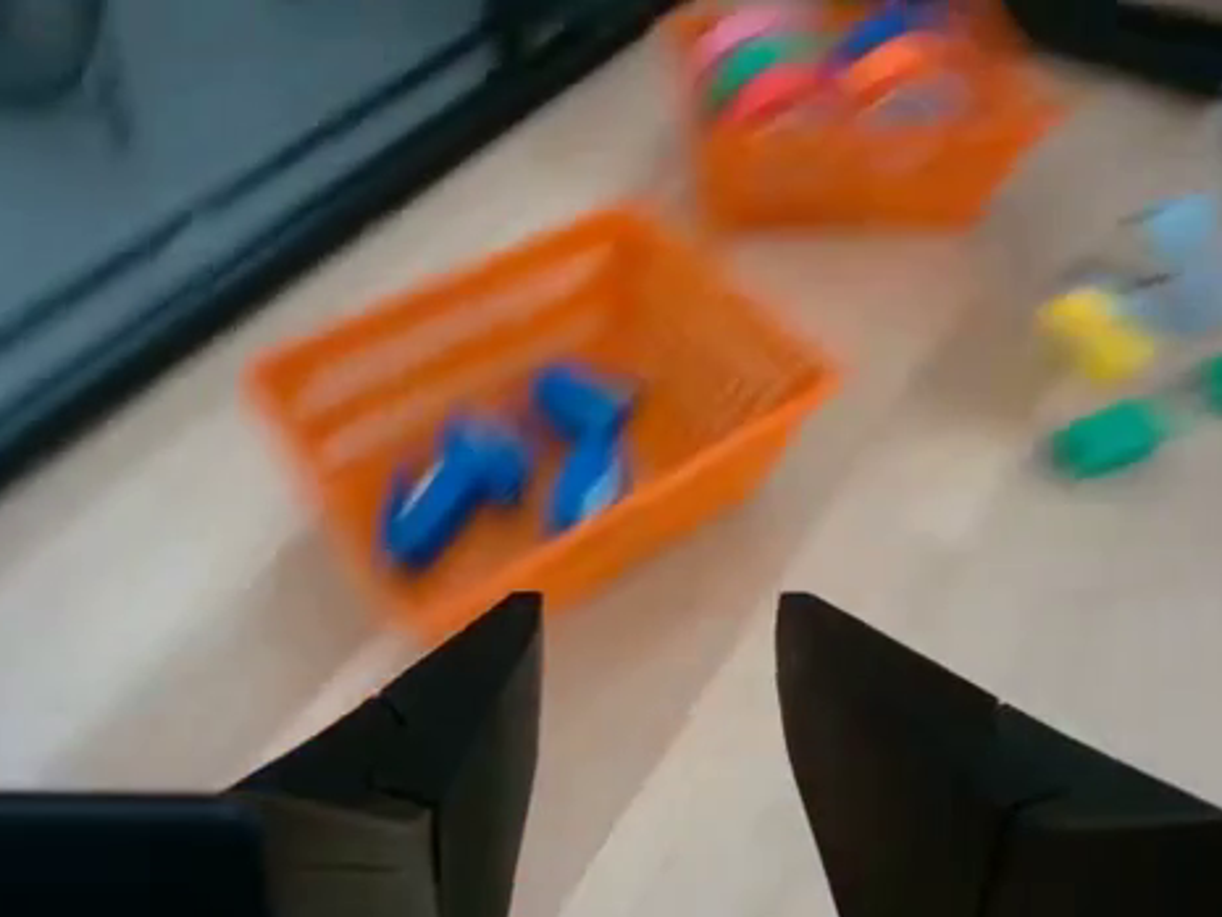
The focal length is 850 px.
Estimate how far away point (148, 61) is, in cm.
215.7
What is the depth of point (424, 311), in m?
0.285
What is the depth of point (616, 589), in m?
0.279
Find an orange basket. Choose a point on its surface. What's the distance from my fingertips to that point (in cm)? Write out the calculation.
Where the fingertips would meet: pixel (657, 630), depth ≈ 11.0 cm
Orange basket: pixel (608, 298), depth ≈ 32.6 cm
Forward = object depth − fingertip depth = 32.6 − 11.0 = 21.6 cm
Right of the fingertips ≈ 0.1 cm
Down from the fingertips ≈ -8.9 cm
Straight-line distance = √(forward² + right² + down²) = √(21.6² + 0.1² + (-8.9)²) = 23.4 cm
